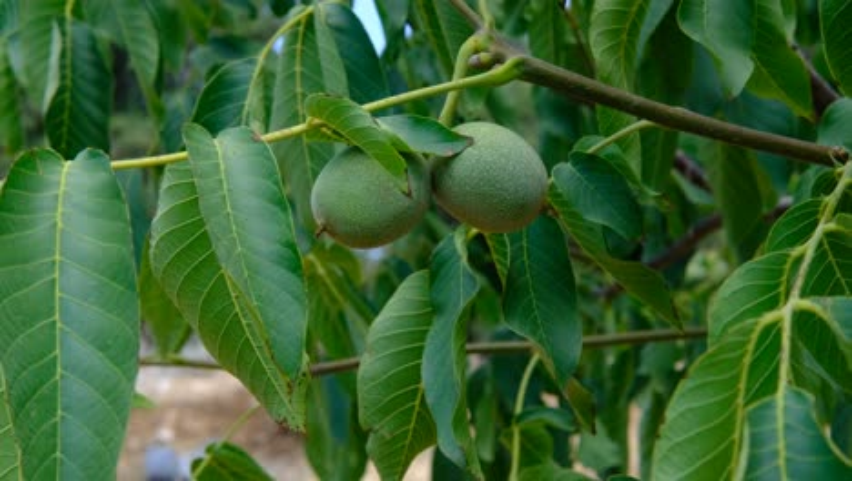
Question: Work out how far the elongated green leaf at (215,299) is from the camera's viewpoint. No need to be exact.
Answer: 28 in

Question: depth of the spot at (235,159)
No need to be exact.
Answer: 28 in

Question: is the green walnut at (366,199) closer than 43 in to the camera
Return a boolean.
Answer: true

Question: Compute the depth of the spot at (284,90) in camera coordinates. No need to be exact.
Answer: 36 in

